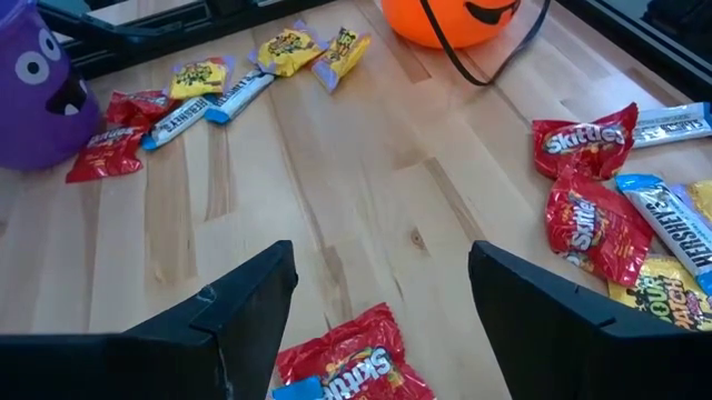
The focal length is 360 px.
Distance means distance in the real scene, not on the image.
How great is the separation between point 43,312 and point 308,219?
8.75 inches

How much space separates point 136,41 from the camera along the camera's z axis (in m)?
0.447

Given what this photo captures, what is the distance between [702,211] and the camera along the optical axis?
0.251 meters

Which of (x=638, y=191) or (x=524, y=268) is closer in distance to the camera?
(x=524, y=268)

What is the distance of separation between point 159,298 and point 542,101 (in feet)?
1.220

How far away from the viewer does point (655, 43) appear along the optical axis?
0.337 metres

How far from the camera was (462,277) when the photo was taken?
0.256m

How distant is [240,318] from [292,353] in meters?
0.190

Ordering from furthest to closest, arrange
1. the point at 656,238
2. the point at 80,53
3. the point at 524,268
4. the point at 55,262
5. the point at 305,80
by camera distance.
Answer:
the point at 80,53 → the point at 305,80 → the point at 55,262 → the point at 656,238 → the point at 524,268

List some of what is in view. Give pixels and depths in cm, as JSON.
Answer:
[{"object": "purple bucket", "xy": [32, 90], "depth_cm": 31.5}, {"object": "red packet", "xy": [356, 361], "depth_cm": 22.2}]

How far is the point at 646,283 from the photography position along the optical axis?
22.7 centimetres

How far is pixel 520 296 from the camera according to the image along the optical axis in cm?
8.0

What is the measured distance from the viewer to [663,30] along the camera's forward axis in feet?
1.127

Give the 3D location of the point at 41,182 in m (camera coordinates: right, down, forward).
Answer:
(-0.320, -0.015, 0.367)

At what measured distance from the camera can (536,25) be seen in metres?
0.393

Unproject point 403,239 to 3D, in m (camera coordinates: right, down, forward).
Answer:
(0.038, 0.032, 0.279)

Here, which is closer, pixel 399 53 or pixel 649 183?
pixel 649 183

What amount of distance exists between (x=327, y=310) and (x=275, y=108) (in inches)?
8.81
